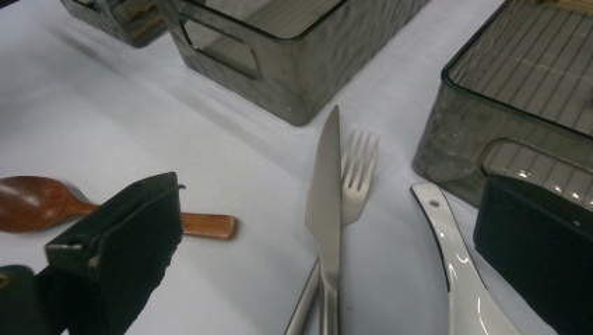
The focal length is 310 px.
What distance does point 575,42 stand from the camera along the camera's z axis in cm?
25.4

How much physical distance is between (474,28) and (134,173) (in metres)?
0.321

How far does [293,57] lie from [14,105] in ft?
0.945

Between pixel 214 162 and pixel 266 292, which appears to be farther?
pixel 214 162

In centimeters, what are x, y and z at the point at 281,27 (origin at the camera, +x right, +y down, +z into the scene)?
(-1.5, -14.3, 31.0)

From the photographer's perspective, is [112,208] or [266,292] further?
[266,292]

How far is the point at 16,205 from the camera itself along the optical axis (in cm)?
20.6

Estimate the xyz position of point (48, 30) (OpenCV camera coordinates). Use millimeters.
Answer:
(-296, -164, 360)

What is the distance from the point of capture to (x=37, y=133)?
264 millimetres

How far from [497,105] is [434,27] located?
0.641ft

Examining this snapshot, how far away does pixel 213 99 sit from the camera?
26.2 cm

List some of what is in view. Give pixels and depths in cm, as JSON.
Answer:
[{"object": "white spoon", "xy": [453, 271], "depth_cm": 15.4}, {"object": "steel knife", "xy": [326, 203], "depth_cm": 18.5}]

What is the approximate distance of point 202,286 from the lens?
0.176 metres

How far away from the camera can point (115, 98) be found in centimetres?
27.8

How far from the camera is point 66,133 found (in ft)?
0.853

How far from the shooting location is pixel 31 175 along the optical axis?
238mm

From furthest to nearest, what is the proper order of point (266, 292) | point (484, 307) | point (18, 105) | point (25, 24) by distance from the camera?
point (25, 24)
point (18, 105)
point (266, 292)
point (484, 307)

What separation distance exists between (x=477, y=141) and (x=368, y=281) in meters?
0.093
